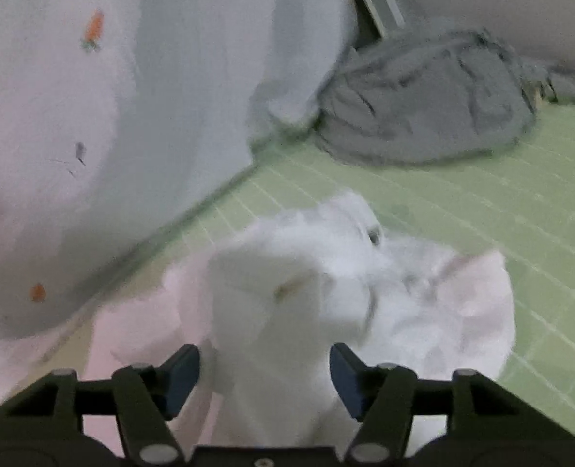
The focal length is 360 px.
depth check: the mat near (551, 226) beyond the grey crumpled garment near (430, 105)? no
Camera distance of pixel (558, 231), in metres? It's 0.275 metres away.
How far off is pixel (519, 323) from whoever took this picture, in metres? The depth is 0.241 metres.
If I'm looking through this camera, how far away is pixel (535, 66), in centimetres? That's 37.9 centimetres.
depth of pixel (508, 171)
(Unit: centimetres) Roughly 35.8 centimetres from the viewpoint.
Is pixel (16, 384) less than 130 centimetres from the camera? yes
